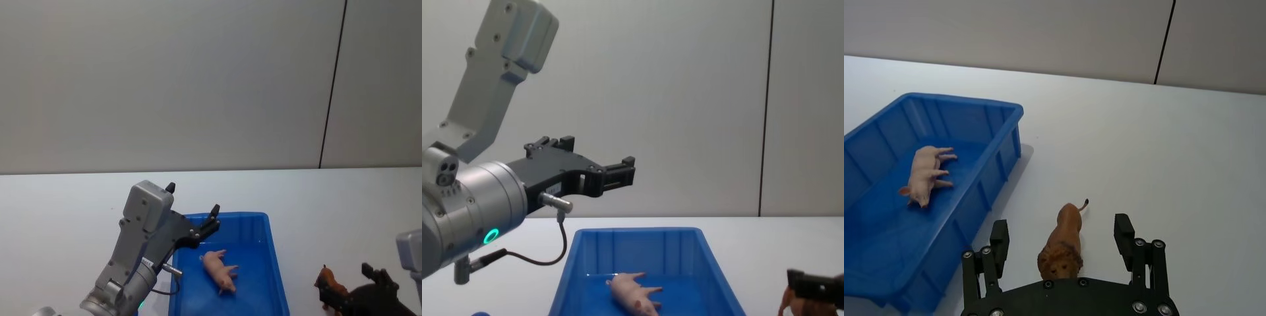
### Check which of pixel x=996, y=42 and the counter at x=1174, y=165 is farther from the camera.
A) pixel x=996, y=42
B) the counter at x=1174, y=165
A) pixel x=996, y=42

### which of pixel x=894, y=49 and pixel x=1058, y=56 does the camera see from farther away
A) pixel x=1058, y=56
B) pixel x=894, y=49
B) pixel x=894, y=49

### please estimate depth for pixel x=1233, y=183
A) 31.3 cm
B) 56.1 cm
A) 31.3 cm

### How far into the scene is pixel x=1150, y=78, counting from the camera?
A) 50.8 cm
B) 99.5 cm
A) 50.8 cm

